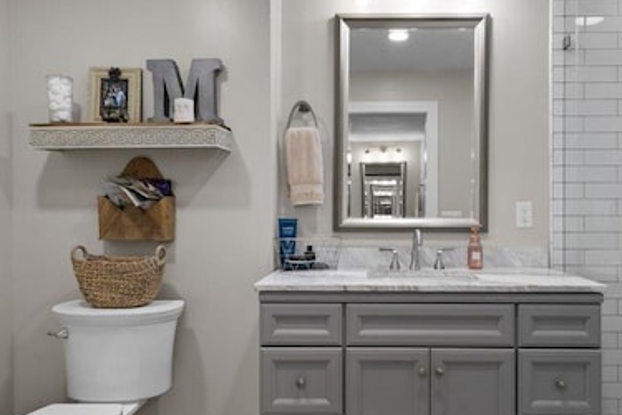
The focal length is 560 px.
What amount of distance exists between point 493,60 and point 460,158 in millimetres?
476

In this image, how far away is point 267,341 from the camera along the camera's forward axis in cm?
199

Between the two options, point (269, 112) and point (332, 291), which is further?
point (269, 112)

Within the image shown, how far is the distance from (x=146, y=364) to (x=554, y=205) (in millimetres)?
1867

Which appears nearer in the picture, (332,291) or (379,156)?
(332,291)

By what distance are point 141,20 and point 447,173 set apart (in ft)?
4.92

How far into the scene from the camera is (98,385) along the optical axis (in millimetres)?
2164

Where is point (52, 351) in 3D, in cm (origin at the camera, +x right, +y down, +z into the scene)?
(-111, 63, 254)

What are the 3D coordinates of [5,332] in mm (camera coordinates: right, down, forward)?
(-1289, 536, 2508)

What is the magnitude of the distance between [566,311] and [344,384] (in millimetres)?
827

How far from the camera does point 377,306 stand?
1961 millimetres

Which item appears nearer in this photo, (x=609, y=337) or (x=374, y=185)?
(x=609, y=337)

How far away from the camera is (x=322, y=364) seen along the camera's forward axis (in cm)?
197

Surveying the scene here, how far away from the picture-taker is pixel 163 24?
251 cm

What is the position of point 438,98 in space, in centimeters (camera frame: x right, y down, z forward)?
(59, -49, 251)

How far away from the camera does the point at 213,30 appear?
2.48m

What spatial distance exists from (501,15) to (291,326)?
169 centimetres

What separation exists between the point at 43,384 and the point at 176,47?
5.15 feet

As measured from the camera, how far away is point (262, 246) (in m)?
2.45

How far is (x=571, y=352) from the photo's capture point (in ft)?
6.13

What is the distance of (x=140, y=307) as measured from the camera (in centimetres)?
224
